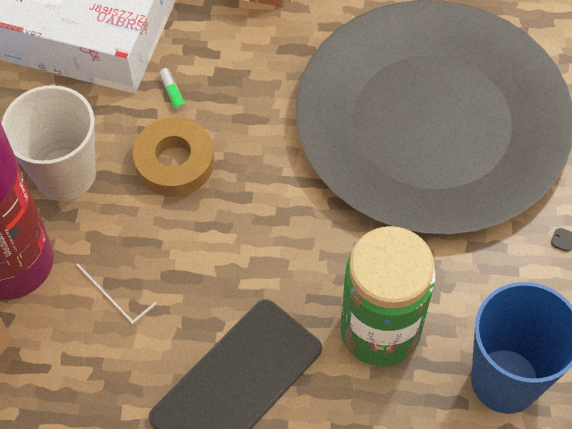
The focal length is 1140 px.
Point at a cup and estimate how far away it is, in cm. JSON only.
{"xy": [51, 137], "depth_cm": 102.2}
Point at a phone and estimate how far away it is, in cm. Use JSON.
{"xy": [240, 374], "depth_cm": 93.1}
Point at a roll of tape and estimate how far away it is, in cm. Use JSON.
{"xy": [179, 174], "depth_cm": 100.8}
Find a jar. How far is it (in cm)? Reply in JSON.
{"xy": [386, 295], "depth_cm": 82.9}
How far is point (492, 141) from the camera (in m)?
1.040
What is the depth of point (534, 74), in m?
1.061
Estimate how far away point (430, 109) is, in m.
1.056
